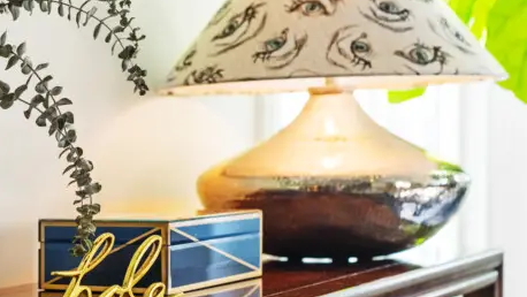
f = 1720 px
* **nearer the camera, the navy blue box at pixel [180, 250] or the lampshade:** navy blue box
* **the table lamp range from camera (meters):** 2.6
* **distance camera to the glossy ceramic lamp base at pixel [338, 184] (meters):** 2.8
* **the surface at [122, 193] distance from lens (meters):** 2.9
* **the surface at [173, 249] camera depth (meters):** 2.3
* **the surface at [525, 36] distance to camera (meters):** 3.4
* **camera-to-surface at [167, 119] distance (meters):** 3.0
